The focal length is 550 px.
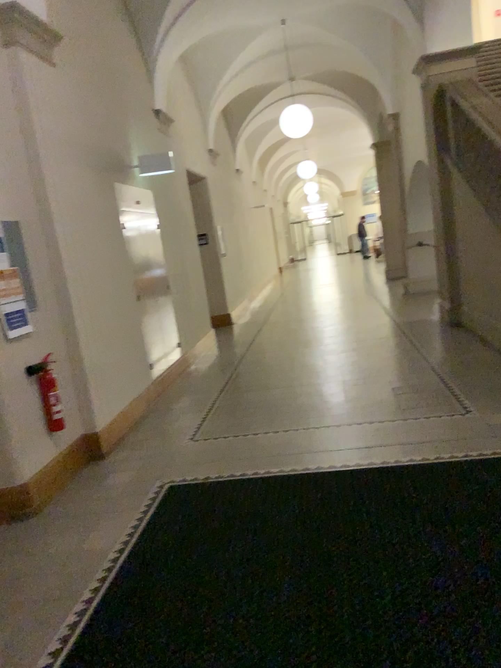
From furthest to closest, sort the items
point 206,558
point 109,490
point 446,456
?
point 109,490, point 446,456, point 206,558

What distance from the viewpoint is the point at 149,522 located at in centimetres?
306

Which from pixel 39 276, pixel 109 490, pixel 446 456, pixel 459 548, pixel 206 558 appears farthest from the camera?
pixel 39 276

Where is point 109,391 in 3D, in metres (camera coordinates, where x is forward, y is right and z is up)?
(4.65, -1.18, -0.54)

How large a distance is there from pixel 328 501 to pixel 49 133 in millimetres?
3272

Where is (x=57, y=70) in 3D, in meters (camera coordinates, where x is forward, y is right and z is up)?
(4.34, -1.50, 2.01)

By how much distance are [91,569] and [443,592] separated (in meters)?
1.61

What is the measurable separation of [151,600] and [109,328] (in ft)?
9.29

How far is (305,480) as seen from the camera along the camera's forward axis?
3311 millimetres

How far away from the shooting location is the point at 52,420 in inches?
146

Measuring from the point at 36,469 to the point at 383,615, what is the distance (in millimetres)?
2442

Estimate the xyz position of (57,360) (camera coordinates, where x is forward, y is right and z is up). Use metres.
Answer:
(4.02, -1.40, -0.24)

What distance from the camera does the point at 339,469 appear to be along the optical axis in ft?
11.1

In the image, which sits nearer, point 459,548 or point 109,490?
point 459,548

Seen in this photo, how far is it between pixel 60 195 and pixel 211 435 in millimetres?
2170

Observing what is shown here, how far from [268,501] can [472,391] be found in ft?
7.04

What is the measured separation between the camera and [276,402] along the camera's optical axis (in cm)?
491

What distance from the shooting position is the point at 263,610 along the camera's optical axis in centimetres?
220

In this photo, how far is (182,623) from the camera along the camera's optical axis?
219 cm

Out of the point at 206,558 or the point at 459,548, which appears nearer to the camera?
the point at 459,548

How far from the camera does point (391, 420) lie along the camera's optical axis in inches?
160

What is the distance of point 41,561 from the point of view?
282 cm
